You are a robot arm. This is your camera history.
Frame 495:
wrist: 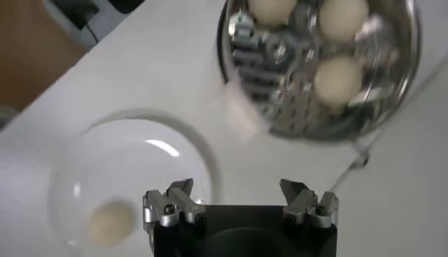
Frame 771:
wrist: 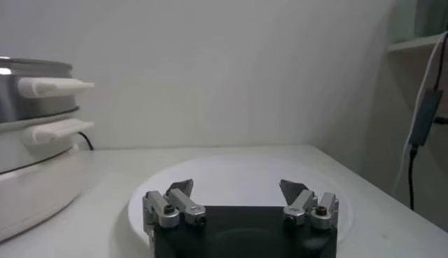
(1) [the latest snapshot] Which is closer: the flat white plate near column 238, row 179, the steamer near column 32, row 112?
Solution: the steamer
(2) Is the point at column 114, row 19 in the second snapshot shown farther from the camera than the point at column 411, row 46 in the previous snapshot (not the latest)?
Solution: yes
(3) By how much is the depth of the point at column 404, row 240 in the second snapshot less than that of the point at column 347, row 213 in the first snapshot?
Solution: 27.8 cm
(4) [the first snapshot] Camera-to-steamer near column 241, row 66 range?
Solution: ~35.7 cm
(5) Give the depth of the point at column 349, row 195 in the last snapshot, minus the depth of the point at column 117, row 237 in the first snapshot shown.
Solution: -7.7 cm
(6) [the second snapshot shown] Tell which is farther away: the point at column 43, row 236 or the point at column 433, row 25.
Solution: the point at column 433, row 25
